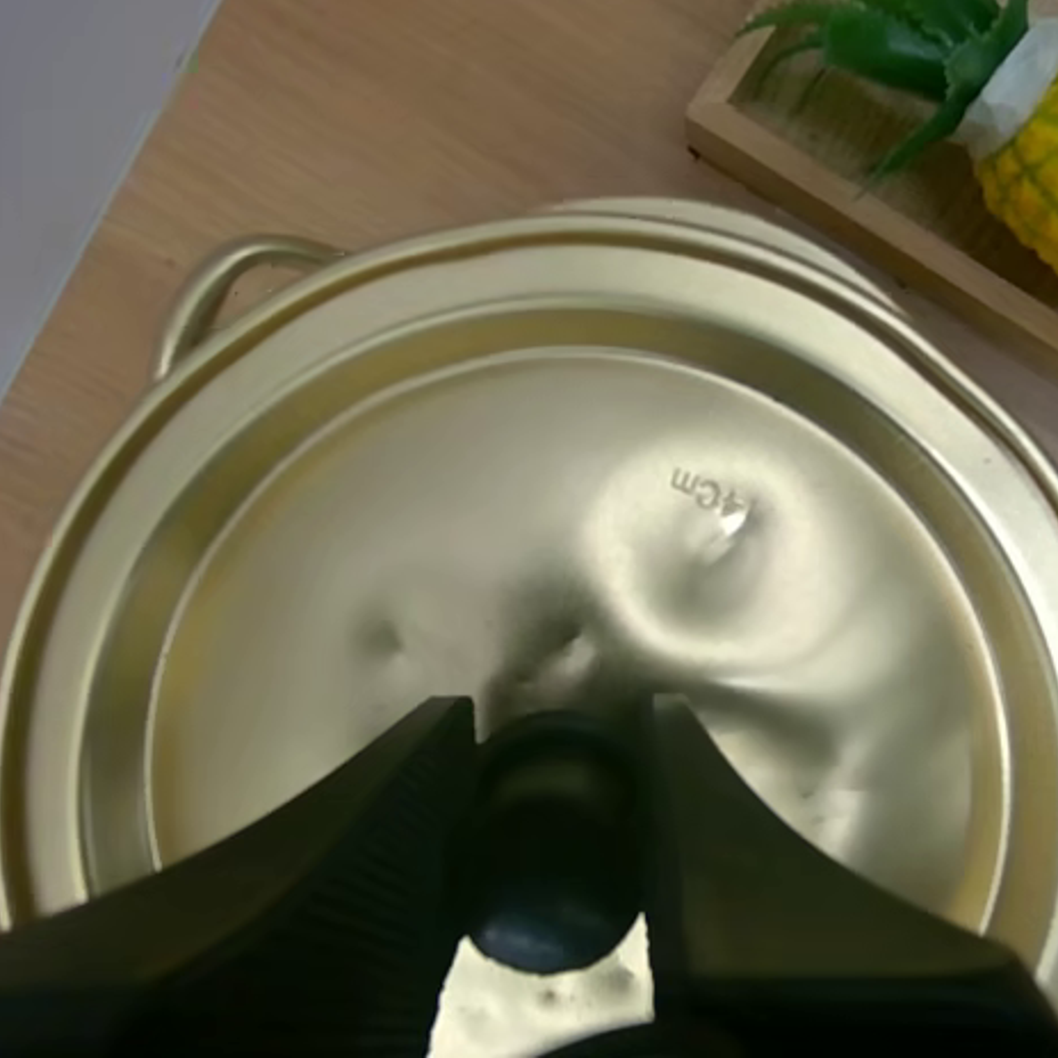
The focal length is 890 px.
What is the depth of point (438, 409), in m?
0.14
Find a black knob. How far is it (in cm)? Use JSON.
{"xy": [550, 879], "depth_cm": 10.9}
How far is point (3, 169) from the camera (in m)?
0.27
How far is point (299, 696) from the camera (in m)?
0.14
